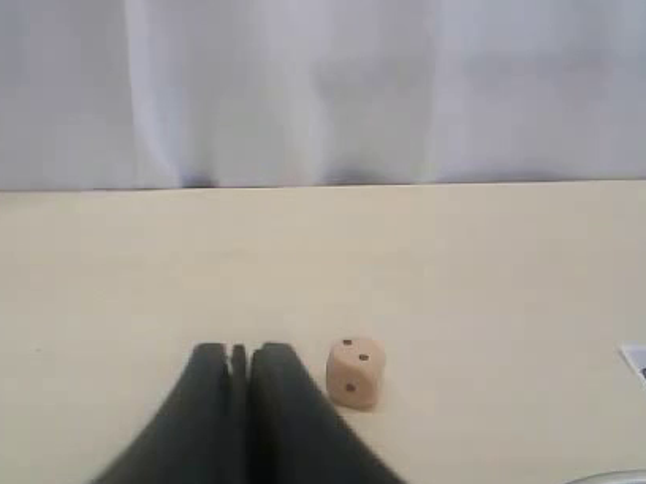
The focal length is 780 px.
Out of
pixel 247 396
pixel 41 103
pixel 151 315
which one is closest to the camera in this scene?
pixel 247 396

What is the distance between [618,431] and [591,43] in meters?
0.352

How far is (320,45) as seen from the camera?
636 millimetres

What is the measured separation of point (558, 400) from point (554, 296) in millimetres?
112

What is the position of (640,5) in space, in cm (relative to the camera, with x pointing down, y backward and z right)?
(-18.9, -64.9, 25.1)

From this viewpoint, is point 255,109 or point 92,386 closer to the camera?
point 92,386

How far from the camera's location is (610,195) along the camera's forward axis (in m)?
0.694

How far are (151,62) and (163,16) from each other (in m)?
0.039

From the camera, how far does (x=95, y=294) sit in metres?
0.533

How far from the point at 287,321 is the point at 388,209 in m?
0.186

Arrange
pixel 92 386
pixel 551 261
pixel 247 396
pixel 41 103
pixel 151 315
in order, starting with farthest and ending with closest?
1. pixel 41 103
2. pixel 551 261
3. pixel 151 315
4. pixel 92 386
5. pixel 247 396

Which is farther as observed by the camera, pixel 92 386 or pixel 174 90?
pixel 174 90

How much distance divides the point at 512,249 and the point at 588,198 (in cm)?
12.2

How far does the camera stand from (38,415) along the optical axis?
425 millimetres

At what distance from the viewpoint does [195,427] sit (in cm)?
8.7

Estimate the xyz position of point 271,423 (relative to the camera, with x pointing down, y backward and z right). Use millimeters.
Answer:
(21, -90, -6)

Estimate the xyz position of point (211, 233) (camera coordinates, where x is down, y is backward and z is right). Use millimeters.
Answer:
(-7, -616, -89)

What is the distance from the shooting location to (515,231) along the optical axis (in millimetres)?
631

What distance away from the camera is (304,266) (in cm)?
57.4

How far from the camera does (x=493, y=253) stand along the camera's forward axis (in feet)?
1.968

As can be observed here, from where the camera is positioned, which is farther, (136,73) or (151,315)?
(136,73)

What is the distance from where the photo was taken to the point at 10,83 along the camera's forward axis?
2.047 ft

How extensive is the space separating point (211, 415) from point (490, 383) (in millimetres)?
396
